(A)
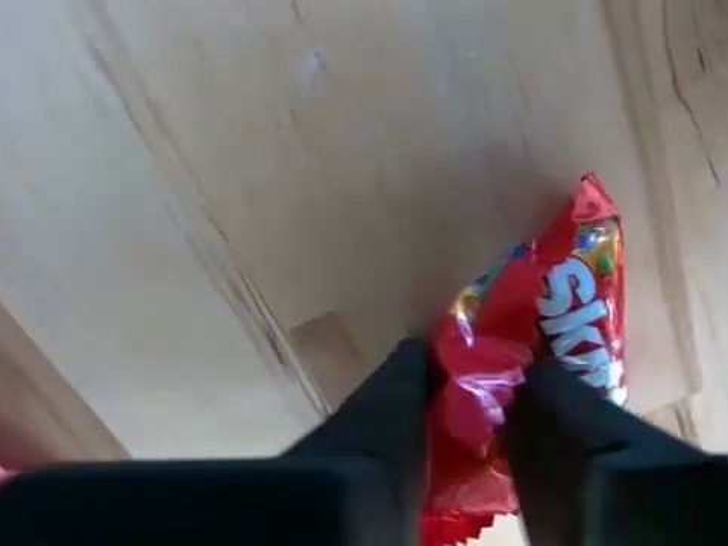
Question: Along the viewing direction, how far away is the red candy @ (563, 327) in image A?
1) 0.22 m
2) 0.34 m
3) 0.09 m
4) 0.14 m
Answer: 3

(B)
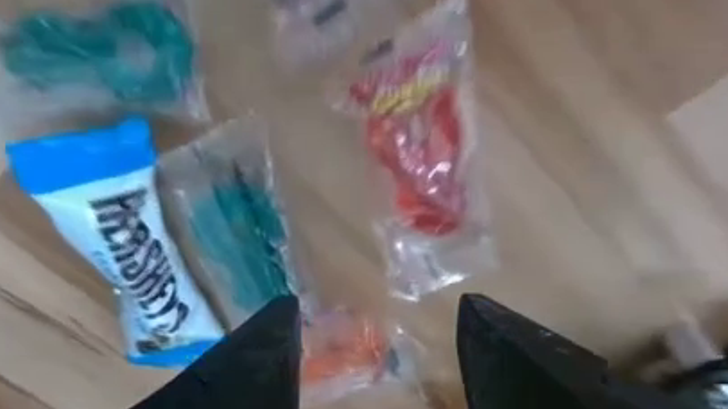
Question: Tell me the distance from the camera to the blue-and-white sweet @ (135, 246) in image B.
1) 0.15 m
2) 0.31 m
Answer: 1

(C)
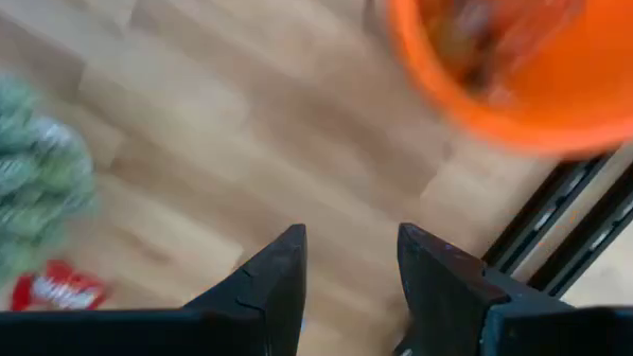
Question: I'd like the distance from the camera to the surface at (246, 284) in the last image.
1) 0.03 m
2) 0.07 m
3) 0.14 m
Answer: 2

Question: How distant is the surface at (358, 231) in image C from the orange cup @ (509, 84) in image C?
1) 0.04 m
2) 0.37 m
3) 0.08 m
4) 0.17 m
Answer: 4

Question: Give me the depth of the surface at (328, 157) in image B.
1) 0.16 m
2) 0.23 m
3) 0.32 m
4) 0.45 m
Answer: 1

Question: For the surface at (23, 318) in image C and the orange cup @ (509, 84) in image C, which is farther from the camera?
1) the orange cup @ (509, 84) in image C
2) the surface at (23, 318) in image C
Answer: 1

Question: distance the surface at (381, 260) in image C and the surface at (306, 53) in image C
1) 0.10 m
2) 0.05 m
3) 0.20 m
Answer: 3

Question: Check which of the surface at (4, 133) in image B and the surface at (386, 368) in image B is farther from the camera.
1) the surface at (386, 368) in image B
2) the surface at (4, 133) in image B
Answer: 1

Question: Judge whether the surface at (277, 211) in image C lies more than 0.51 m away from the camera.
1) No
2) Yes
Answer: 1

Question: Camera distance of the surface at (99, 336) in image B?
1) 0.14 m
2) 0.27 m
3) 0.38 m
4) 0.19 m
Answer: 4

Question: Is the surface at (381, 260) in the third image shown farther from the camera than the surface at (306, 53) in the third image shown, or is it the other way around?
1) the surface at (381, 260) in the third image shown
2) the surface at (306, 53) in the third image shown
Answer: 1

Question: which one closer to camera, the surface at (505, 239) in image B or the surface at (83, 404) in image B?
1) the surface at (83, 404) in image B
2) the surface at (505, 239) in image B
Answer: 2

